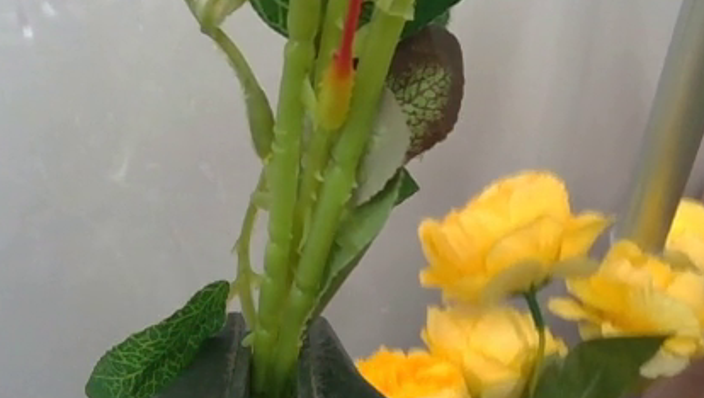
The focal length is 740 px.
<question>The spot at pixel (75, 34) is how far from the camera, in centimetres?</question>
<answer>Estimated at 32.0 cm.</answer>
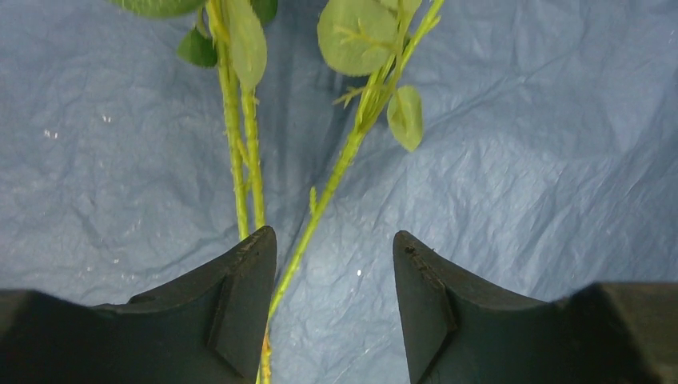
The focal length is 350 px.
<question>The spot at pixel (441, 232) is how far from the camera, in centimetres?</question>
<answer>Estimated at 21.3 cm.</answer>
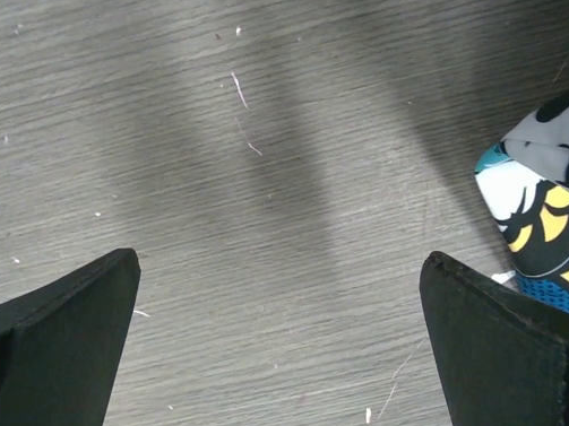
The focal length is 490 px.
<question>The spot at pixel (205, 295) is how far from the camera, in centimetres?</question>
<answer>Estimated at 23.2 cm.</answer>
